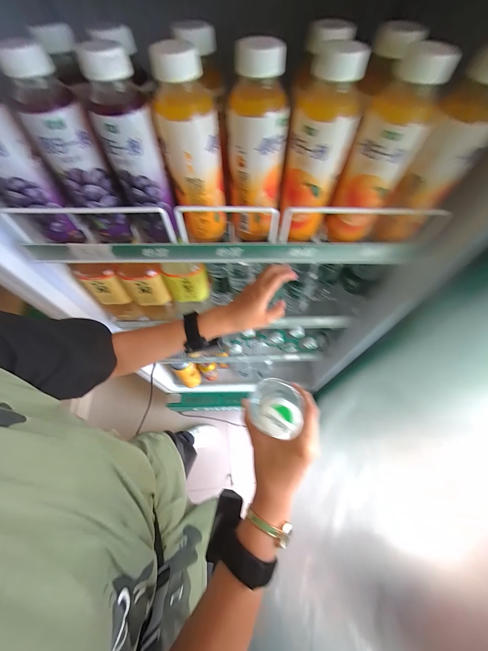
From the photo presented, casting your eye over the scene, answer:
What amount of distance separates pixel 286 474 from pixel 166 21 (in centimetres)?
49.3

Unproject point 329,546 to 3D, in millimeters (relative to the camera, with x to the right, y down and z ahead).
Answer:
(226, 584, 611)

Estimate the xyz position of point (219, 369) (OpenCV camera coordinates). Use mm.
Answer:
(-118, 214, 1115)

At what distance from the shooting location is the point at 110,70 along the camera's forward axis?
200mm

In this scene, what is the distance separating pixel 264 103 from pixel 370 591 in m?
0.905

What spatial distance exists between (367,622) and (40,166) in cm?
97.7

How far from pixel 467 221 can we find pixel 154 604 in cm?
60.7

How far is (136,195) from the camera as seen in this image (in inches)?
11.29

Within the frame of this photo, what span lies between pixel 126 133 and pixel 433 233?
1.329ft

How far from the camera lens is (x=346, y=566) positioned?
0.566 meters

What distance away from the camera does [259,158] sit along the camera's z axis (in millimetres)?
256

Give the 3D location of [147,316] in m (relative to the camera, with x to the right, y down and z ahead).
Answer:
(-0.232, -0.023, 0.560)

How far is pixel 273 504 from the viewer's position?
0.247 metres

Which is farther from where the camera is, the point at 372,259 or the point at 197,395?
the point at 197,395

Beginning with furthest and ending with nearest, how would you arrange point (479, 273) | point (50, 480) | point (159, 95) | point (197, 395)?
point (197, 395)
point (479, 273)
point (159, 95)
point (50, 480)

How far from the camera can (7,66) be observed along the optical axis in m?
0.206

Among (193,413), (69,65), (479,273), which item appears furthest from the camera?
(193,413)

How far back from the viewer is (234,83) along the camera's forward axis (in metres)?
0.241

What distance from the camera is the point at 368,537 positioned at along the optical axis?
60.1 centimetres

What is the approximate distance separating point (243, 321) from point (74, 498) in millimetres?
264

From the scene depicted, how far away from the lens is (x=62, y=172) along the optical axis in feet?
0.876

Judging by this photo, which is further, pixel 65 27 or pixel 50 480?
pixel 65 27
